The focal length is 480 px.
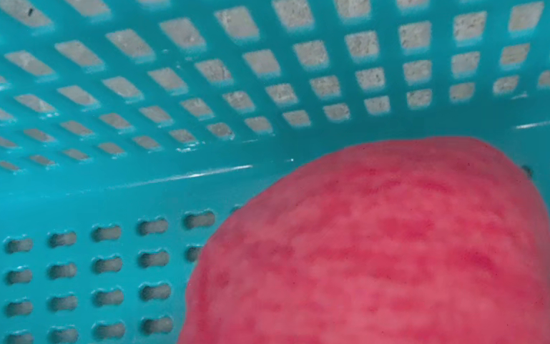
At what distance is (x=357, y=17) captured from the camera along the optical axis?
0.289ft

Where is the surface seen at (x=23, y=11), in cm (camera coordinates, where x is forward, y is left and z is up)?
(9.0, 4.3, 2.7)

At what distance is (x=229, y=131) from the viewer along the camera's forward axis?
0.136 metres

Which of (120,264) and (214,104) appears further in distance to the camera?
(120,264)

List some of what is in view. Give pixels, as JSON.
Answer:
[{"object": "apple", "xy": [378, 324]}]

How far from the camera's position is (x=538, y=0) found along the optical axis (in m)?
0.080

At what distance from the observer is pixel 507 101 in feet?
0.392

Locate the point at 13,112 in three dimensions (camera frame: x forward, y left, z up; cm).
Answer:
(11.9, 5.8, 1.3)

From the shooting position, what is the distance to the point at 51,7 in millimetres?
83

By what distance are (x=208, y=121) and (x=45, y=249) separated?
73mm

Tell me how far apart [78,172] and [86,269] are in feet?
0.093

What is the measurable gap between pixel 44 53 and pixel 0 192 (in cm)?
8.7

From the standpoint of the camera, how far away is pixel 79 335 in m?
0.163

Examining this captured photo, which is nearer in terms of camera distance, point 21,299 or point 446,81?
point 446,81

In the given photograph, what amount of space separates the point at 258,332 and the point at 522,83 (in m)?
0.085

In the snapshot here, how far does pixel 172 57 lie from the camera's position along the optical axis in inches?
3.84

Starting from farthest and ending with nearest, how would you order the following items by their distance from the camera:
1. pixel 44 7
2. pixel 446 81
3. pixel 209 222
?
pixel 209 222 → pixel 446 81 → pixel 44 7

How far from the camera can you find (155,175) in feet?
0.513
